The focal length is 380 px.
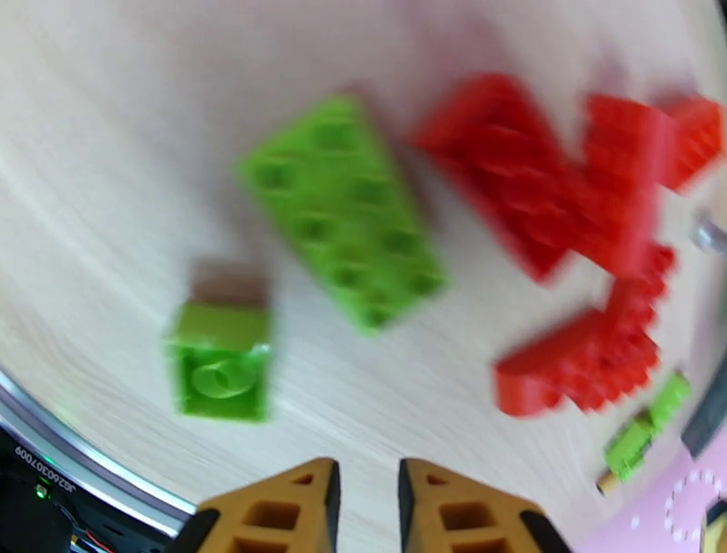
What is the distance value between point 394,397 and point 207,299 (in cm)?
8.7

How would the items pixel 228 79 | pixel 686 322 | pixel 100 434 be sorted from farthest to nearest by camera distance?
pixel 686 322 → pixel 100 434 → pixel 228 79

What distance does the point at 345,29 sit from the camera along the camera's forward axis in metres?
0.089

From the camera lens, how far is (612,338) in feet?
0.518

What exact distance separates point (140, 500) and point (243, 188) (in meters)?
0.187

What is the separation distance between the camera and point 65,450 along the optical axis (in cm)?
13.6

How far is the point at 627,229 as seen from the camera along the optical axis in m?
0.108

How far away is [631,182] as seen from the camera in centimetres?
10.2

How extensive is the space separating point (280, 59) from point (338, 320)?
3.42 inches

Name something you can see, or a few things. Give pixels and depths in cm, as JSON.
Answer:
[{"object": "red legos", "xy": [545, 200], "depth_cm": 10.7}, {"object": "small green lego", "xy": [222, 364], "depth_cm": 10.1}, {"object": "larger green lego", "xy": [345, 210], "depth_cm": 9.3}, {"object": "table", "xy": [109, 182], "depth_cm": 9.0}]

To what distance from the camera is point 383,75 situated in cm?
9.8

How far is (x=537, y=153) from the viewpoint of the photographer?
9.9 cm

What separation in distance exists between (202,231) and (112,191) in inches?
1.29

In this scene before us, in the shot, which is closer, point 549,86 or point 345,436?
point 549,86

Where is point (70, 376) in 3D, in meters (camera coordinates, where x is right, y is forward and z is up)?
(-0.120, 0.114, -0.037)

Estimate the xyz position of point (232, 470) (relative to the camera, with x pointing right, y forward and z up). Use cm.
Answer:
(-6.4, 15.8, -8.9)

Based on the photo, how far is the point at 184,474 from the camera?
15.2 cm

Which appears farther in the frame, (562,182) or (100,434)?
(100,434)
